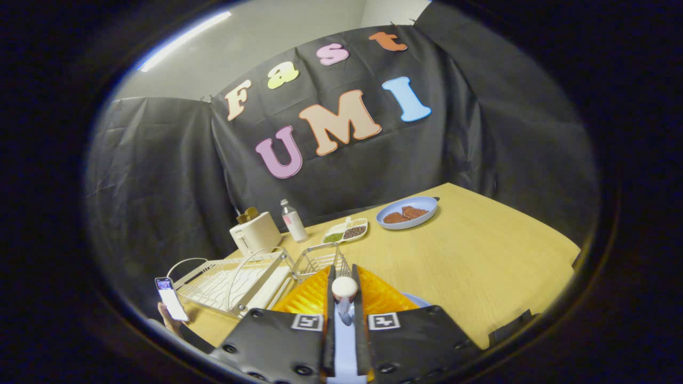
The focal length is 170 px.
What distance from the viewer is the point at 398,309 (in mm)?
77

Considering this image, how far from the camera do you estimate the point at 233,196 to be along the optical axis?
38.36 inches

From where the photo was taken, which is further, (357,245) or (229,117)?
(229,117)

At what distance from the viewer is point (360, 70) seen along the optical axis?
71.7 cm

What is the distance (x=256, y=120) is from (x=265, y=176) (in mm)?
426

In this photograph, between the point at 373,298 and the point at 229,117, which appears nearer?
the point at 373,298

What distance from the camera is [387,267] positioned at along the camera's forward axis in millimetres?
320

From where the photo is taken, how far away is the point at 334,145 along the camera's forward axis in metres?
0.866

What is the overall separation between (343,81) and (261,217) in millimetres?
900

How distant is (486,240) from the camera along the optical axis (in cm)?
26.5

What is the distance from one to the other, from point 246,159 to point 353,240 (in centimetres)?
91.0

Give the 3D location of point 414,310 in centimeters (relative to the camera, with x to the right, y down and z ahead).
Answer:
(3.4, 6.5, 6.6)

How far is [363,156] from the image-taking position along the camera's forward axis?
851 mm

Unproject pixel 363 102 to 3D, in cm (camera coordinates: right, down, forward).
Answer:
(8.2, -56.7, 77.2)

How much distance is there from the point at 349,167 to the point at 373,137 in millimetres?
214

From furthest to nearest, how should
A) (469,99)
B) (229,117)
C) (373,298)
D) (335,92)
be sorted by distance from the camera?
(229,117) > (335,92) > (469,99) > (373,298)

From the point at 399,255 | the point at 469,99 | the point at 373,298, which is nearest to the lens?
the point at 373,298

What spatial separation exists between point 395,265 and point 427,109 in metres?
0.810

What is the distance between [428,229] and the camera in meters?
0.412

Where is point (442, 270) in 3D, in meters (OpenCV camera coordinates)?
(0.167, 0.143, 0.249)

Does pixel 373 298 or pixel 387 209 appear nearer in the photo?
pixel 373 298

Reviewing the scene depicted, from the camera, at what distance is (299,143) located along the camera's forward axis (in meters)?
0.899
